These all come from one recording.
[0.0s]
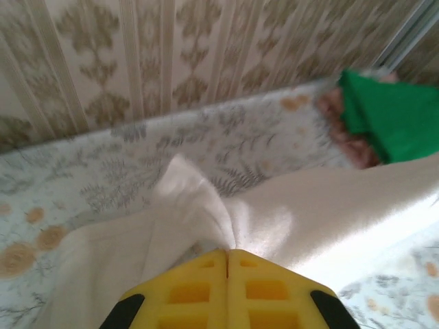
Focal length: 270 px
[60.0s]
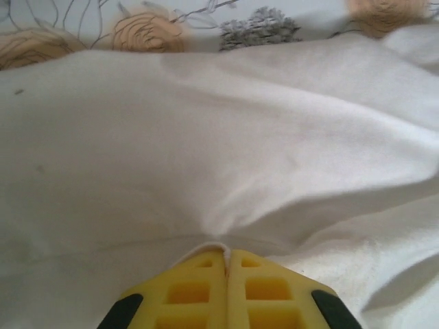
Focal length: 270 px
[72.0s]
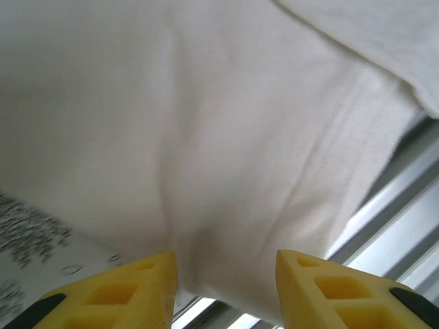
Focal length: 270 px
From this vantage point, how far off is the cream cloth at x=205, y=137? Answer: About 11.7 centimeters
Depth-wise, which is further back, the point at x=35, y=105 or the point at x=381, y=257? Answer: The point at x=381, y=257
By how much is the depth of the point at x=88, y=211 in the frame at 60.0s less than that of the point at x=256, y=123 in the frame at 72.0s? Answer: 2.1 centimeters
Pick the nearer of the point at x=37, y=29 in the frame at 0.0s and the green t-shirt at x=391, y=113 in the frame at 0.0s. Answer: The point at x=37, y=29 in the frame at 0.0s
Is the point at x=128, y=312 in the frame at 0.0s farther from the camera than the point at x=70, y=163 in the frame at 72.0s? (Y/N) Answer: N
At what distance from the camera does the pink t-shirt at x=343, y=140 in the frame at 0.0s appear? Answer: About 50.3 centimeters
